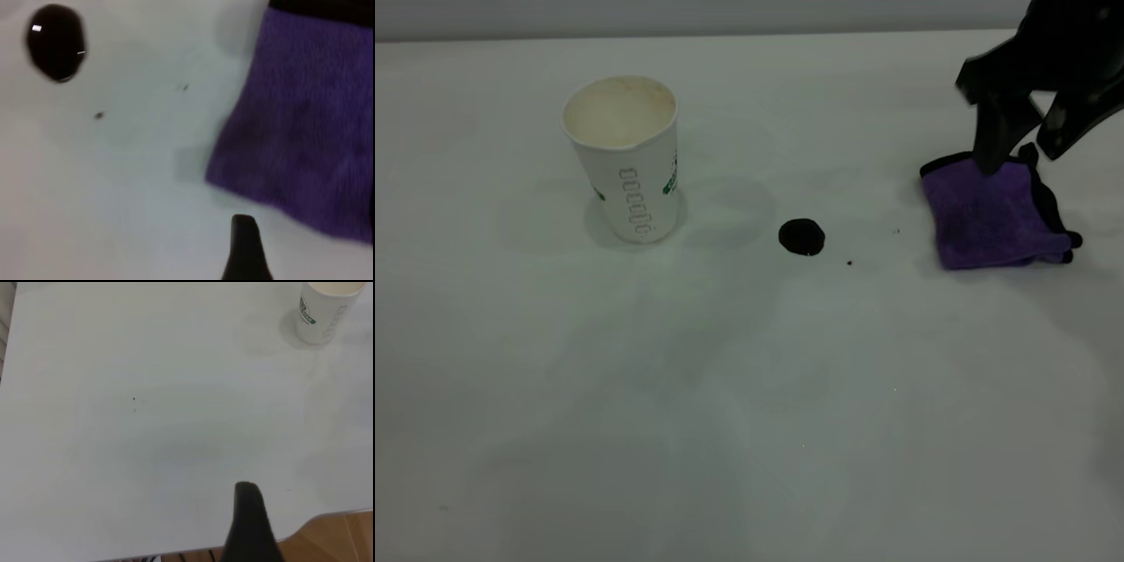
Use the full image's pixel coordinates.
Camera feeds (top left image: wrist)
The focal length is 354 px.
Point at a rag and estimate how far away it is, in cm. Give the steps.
Pixel: (302, 116)
Edges: (286, 213), (358, 24)
Size in pixels = sqrt((358 - 286)^2 + (213 - 24)^2) = 202 px
Actual size ≈ 10.9 cm
Depth = focal length * actual size / size in pixels = 354 * 10.9 / 202 = 19.1 cm
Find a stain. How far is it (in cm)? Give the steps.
Pixel: (56, 41)
Edges: (27, 47), (84, 39)
Size in pixels = sqrt((84 - 27)^2 + (47 - 39)^2) = 58 px
Actual size ≈ 3.6 cm
Depth = focal length * actual size / size in pixels = 354 * 3.6 / 58 = 22.0 cm
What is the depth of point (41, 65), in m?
0.220
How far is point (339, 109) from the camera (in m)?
0.194
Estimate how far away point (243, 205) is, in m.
0.225
